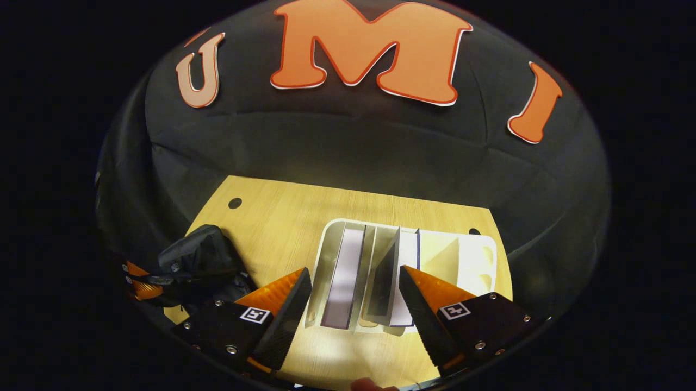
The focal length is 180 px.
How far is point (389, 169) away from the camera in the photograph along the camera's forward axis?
45.8 cm

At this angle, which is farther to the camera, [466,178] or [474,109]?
[466,178]

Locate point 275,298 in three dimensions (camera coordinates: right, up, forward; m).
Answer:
(-0.049, -0.074, 0.091)

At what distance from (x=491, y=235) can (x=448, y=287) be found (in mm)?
565

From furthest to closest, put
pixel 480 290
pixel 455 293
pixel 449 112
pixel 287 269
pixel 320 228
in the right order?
pixel 320 228 > pixel 287 269 > pixel 449 112 > pixel 480 290 > pixel 455 293

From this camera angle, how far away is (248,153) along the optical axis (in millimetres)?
480

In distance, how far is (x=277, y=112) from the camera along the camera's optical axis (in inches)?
13.19

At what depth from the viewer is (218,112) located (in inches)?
12.79

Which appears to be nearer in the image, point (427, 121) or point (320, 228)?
point (427, 121)

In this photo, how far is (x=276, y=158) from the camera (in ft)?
1.606

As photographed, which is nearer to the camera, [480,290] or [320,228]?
[480,290]

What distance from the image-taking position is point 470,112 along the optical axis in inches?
9.54

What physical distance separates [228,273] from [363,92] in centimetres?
51.6

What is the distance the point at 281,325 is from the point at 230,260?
35.7 centimetres

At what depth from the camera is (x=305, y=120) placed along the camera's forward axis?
35.1 cm

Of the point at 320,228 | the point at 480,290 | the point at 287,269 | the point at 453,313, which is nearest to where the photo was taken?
the point at 453,313

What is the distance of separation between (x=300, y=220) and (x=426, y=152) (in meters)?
0.403

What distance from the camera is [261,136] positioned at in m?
0.409

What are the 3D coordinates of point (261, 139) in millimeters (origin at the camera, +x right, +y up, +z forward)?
(-249, 197, 420)

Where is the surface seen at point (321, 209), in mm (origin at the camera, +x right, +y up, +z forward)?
(-86, -30, 531)

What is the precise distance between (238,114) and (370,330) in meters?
0.668

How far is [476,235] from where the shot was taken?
260 mm

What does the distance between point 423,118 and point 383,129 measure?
9.2cm
